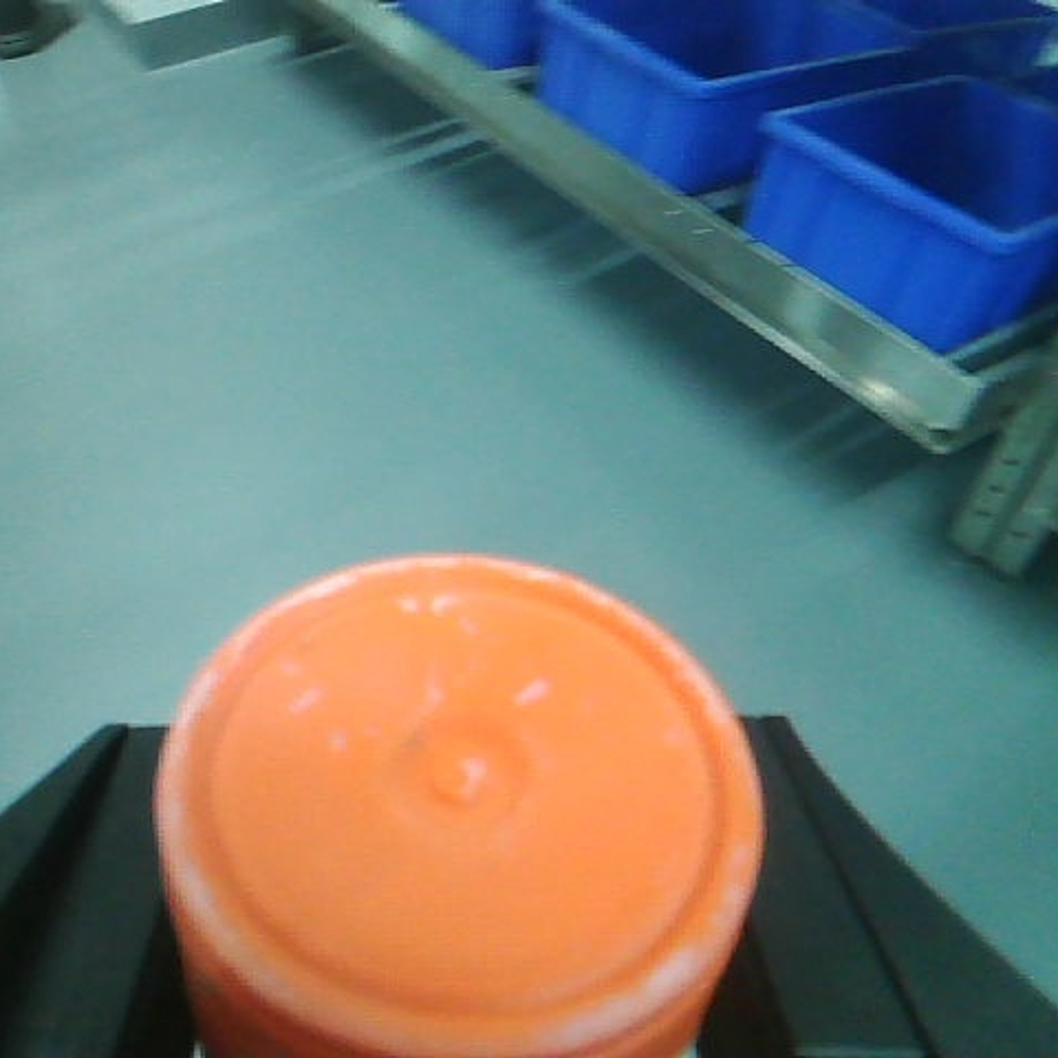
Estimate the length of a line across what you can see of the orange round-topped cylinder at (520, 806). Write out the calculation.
Real size ≈ 4.8 cm
Edge pixels: (155, 806), (763, 806)
Apparent size = 763 - 155 = 608 px
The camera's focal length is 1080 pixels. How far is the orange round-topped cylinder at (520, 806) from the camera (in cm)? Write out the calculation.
Depth = focal length * real size / apparent size = 1080 * 4.8 / 608 = 8.5 cm
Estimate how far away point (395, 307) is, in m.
1.92
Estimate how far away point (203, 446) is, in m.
1.63
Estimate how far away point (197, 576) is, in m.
1.43
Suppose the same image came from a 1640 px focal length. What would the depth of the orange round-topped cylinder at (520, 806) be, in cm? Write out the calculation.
Depth = focal length * real size / apparent size = 1640 * 4.8 / 608 = 12.9 cm
